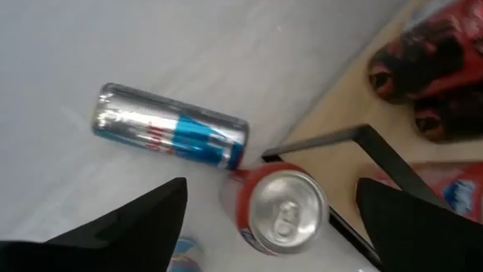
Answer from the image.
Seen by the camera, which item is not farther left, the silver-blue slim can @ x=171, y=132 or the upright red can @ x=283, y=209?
the upright red can
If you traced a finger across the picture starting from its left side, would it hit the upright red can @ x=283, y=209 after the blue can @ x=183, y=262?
yes
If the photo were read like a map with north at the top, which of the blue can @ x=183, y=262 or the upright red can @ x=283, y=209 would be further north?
the upright red can
